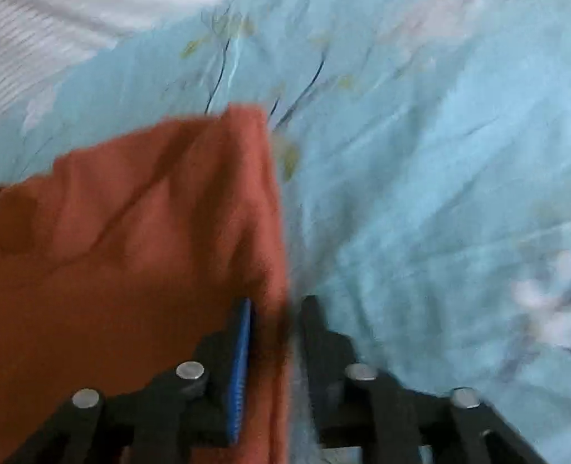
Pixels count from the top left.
Of the spot at pixel (x=123, y=237) and the spot at pixel (x=33, y=43), which lies nearer to the camera? Use a full sentence.
Of the two, the spot at pixel (x=123, y=237) and the spot at pixel (x=33, y=43), the one nearest the camera is the spot at pixel (x=123, y=237).
How long would a straight line from the spot at pixel (x=447, y=301) to the spot at pixel (x=33, y=43) be? Use a full sentence.
The Euclidean distance from the spot at pixel (x=447, y=301) to the spot at pixel (x=33, y=43) measures 43.1 cm.
In terms of distance from the camera, does the spot at pixel (x=447, y=301) exceed the spot at pixel (x=256, y=257)?
Nope.
Work out how far the spot at pixel (x=219, y=206) is from the camera's viewpoint. Use a full sentence.
Relative to the camera, the spot at pixel (x=219, y=206) sits at a depth of 14.0 cm.
Compare the depth of the spot at pixel (x=537, y=154) and the spot at pixel (x=87, y=260); which is closer to the camera? Use a full sentence.
Between the spot at pixel (x=87, y=260) and the spot at pixel (x=537, y=154), the nearer to the camera turns out to be the spot at pixel (x=537, y=154).
